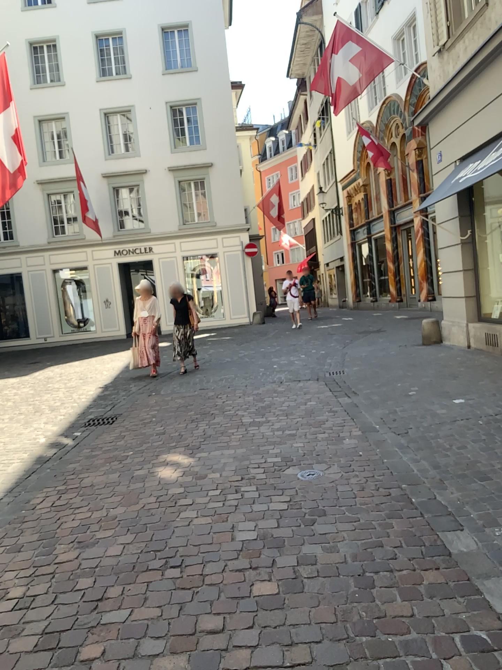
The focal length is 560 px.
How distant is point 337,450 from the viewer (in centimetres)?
439

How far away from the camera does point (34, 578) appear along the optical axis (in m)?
2.81

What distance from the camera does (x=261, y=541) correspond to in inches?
115

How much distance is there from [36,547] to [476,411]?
3694mm

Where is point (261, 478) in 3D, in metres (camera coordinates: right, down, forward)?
(0.07, 1.01, 3.88)

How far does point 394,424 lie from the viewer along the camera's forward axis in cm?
493

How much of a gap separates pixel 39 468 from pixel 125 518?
1839 mm

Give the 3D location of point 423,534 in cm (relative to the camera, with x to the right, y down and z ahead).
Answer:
(88, 103, 288)

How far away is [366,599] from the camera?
233 cm

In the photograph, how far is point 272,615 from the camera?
2260 millimetres

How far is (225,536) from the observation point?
3.02 meters

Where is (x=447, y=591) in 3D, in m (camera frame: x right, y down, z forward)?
(0.82, 1.08, 2.35)

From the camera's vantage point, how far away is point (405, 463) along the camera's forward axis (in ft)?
13.0

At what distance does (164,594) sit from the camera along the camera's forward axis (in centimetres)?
248

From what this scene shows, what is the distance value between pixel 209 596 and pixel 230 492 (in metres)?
1.26
